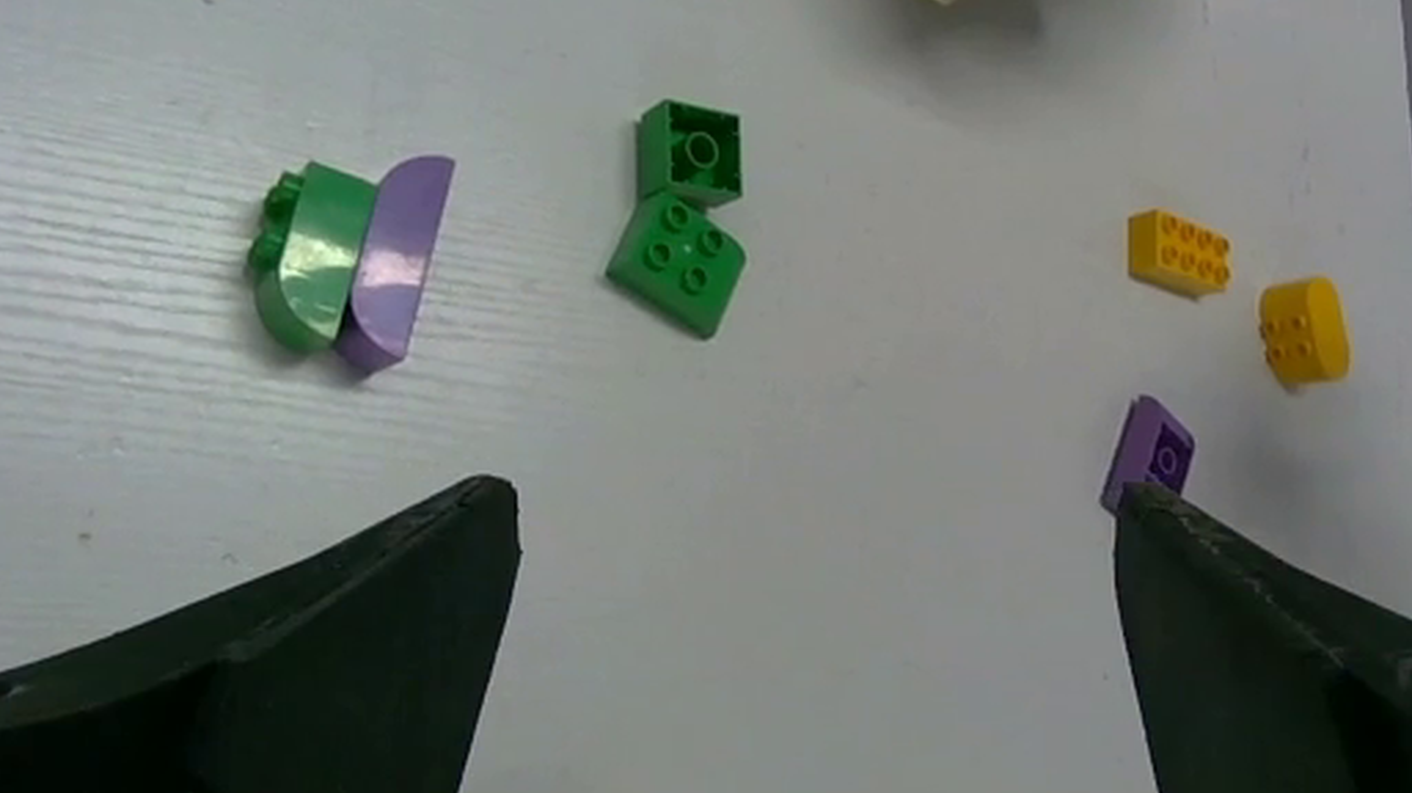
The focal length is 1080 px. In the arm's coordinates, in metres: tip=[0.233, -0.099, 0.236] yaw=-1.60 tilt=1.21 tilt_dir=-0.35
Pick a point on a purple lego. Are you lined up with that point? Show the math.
Purple lego: pixel (414, 191)
Where the gripper would land if lowered straight down: (339, 555)
Offset right in the image ≈ 0.001 m
Offset up in the image ≈ 0.103 m
Image right, in the arm's axes = (cos(yaw), sin(yaw)) = (cos(-1.60), sin(-1.60)) = (-0.029, -1.000)
Image up, in the arm's axes = (-sin(yaw), cos(yaw)) = (1.000, -0.029)
Move = offset right · image right + offset up · image up = 0.001 · (-0.029, -1.000) + 0.103 · (1.000, -0.029) = (0.103, -0.004) m
Goal = tip + move = (0.233, -0.099) + (0.103, -0.004) = (0.336, -0.103) m
Distance to move = √(0.103² + (-0.004)²) = 0.103 m
Lined up (within 0.02 m)? 0.103 ≥ 0.02, so no
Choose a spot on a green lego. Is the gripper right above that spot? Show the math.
Green lego: pixel (678, 260)
Where the gripper would land if lowered straight down: (339, 555)
Offset right in the image ≈ 0.096 m
Offset up in the image ≈ 0.106 m
Image right, in the arm's axes = (cos(yaw), sin(yaw)) = (cos(-1.60), sin(-1.60)) = (-0.029, -1.000)
Image up, in the arm's axes = (-sin(yaw), cos(yaw)) = (1.000, -0.029)
Move = offset right · image right + offset up · image up = 0.096 · (-0.029, -1.000) + 0.106 · (1.000, -0.029) = (0.103, -0.099) m
Goal = tip + move = (0.233, -0.099) + (0.103, -0.099) = (0.336, -0.198) m
Distance to move = √(0.103² + (-0.099)²) = 0.143 m
Lined up (within 0.02 m)? 0.143 ≥ 0.02, so no
